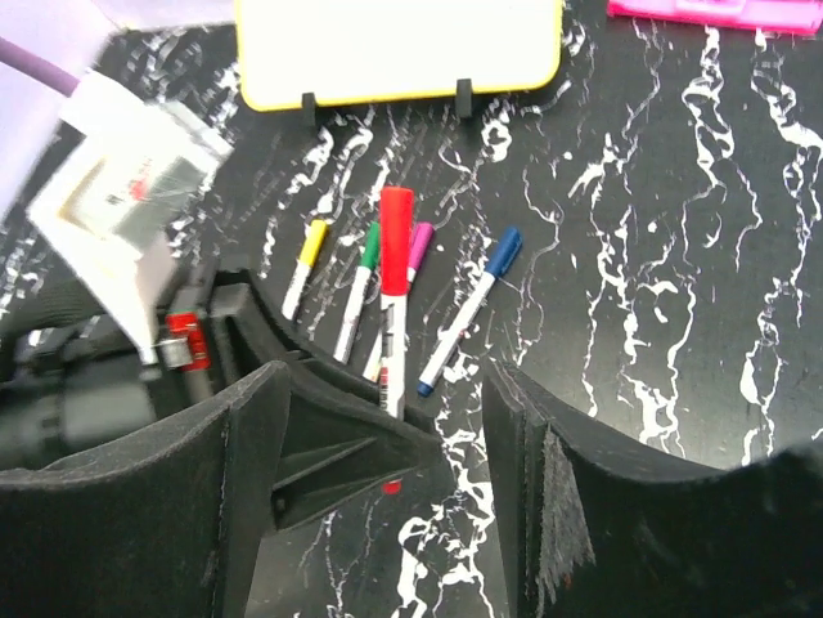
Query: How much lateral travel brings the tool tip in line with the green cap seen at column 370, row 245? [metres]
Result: My estimate is 0.021 metres to the left.
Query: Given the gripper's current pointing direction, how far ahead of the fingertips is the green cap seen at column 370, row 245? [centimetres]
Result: Around 22.0 centimetres forward.
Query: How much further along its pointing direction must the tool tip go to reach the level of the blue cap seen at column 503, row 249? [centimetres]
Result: Close to 19.0 centimetres.
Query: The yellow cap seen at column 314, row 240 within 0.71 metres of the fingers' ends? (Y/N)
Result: Y
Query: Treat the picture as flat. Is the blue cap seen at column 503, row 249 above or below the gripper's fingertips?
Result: The blue cap seen at column 503, row 249 appears above the gripper's fingertips in the picture.
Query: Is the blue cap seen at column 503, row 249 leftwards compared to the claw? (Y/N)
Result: N
